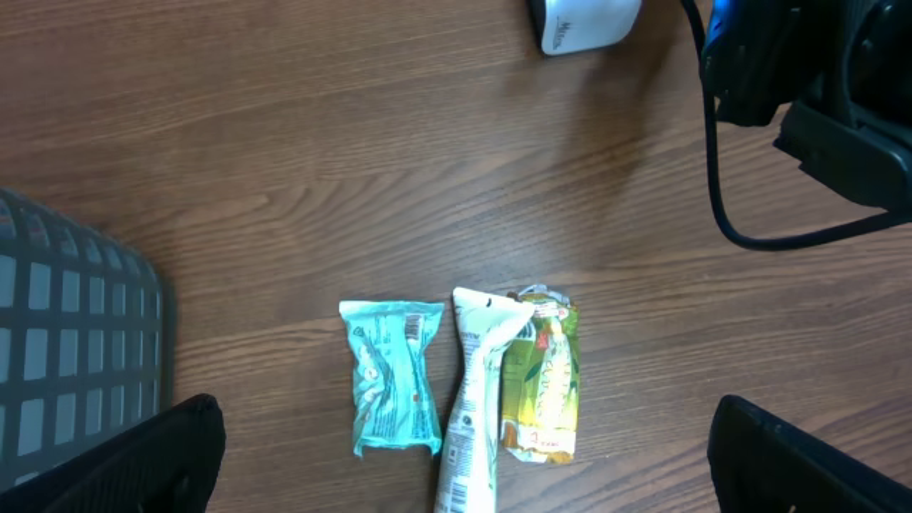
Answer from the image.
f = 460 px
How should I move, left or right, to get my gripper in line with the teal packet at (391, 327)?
left
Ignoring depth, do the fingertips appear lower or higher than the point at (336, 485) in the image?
higher
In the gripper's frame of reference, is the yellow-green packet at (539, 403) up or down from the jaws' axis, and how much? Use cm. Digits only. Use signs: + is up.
-18.8
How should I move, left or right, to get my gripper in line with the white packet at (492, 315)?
right
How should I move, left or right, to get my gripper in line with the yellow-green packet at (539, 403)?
right
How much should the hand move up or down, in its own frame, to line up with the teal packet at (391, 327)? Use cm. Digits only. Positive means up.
-14.5
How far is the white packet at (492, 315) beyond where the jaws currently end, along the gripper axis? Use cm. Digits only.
23.7
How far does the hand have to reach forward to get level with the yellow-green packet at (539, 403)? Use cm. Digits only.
20.2
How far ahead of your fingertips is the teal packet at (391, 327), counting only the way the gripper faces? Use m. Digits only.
0.245
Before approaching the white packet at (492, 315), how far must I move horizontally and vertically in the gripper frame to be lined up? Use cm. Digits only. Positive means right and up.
(2.7, -12.9)
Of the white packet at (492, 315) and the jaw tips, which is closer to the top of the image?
the white packet at (492, 315)
